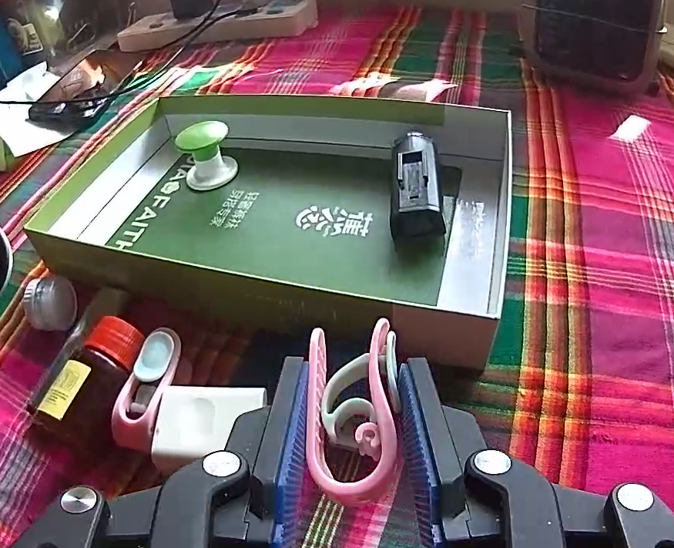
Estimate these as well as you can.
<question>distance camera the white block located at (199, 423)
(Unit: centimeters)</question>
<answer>15.8</answer>
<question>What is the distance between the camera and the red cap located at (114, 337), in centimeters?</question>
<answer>17.9</answer>
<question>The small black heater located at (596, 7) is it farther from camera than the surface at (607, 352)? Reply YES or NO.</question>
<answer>YES</answer>
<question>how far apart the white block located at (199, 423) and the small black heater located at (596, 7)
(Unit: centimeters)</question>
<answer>37.9</answer>
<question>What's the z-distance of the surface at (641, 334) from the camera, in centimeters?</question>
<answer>18.0</answer>
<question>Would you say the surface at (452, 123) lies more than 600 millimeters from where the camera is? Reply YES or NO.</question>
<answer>NO</answer>
